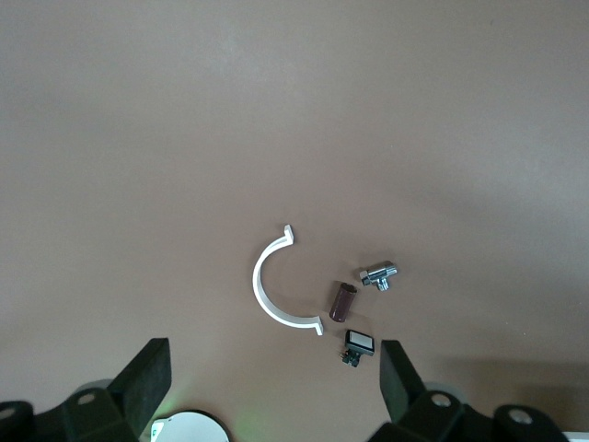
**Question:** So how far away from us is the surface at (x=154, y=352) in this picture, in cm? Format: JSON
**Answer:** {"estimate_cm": 14}

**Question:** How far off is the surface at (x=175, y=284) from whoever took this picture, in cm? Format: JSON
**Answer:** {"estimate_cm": 65}

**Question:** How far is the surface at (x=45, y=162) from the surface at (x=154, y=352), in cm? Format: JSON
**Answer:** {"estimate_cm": 64}

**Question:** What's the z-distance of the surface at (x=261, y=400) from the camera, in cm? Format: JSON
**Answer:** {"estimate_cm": 71}

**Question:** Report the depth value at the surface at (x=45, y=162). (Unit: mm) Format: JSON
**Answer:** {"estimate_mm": 617}

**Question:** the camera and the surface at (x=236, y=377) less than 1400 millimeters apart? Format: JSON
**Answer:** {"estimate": true}

